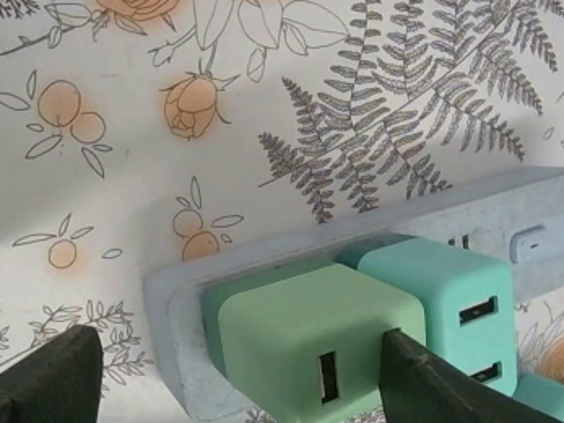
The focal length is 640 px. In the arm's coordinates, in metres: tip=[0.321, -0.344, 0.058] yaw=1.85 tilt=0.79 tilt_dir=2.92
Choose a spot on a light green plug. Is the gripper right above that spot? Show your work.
Light green plug: at (278, 352)
Where the gripper would land: (236, 341)
Error right in the picture ≈ 0.003 m
Error up in the picture ≈ 0.002 m
Picture right, in the arm's axes = (cos(yaw), sin(yaw)) = (cos(1.85), sin(1.85)) = (-0.276, 0.961)
Picture up, in the arm's axes = (-sin(yaw), cos(yaw)) = (-0.961, -0.276)
Move = error right × picture right + error up × picture up = 0.003 × (-0.276, 0.961) + 0.002 × (-0.961, -0.276) = (-0.003, 0.002) m
Target = tip + move = (0.321, -0.344) + (-0.003, 0.002) = (0.318, -0.342) m
Distance to move = √((-0.003)² + 0.002²) = 0.004 m
Lined up (within 0.02 m)? 0.004 < 0.02, so yes
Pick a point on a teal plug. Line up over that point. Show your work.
Teal plug: at (449, 313)
Where the gripper would land: (236, 341)
Error right in the picture ≈ 0.049 m
Error up in the picture ≈ 0.006 m
Picture right, in the arm's axes = (cos(yaw), sin(yaw)) = (cos(1.85), sin(1.85)) = (-0.276, 0.961)
Picture up, in the arm's axes = (-sin(yaw), cos(yaw)) = (-0.961, -0.276)
Move = error right × picture right + error up × picture up = 0.049 × (-0.276, 0.961) + 0.006 × (-0.961, -0.276) = (-0.019, 0.045) m
Target = tip + move = (0.321, -0.344) + (-0.019, 0.045) = (0.302, -0.299) m
Distance to move = √((-0.019)² + 0.045²) = 0.049 m
Lined up to begin with (within 0.02 m)? 0.049 ≥ 0.02, so no
